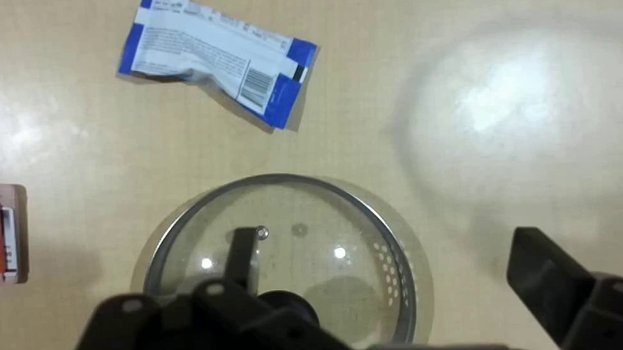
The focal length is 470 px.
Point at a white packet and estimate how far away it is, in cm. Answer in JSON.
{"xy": [207, 50], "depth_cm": 35.0}
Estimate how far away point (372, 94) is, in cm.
37.5
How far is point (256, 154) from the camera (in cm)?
37.6
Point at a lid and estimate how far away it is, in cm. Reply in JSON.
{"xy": [303, 257], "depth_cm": 38.0}
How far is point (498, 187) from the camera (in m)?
0.38
